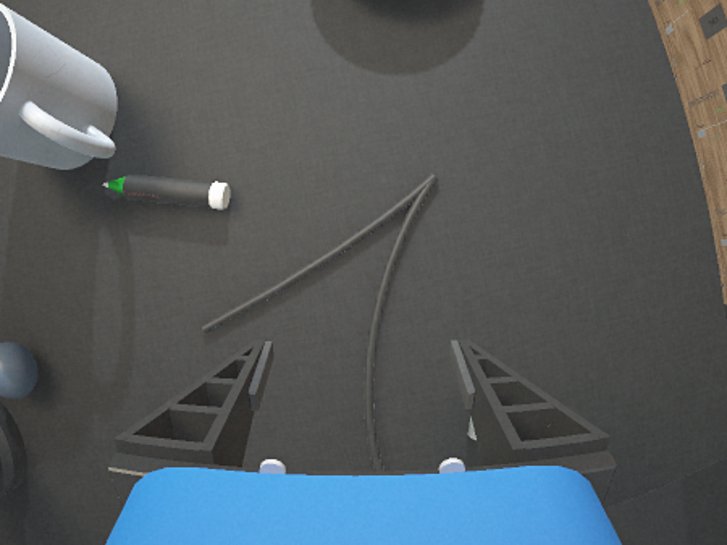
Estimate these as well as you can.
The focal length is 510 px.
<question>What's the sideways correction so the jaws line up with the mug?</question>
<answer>167 mm to the left</answer>
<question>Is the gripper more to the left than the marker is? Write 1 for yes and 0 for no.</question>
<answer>0</answer>
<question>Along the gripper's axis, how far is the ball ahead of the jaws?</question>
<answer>91 mm</answer>
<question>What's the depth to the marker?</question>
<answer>287 mm</answer>
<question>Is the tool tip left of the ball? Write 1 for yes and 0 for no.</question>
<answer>0</answer>
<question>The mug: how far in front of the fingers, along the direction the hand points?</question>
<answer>85 mm</answer>
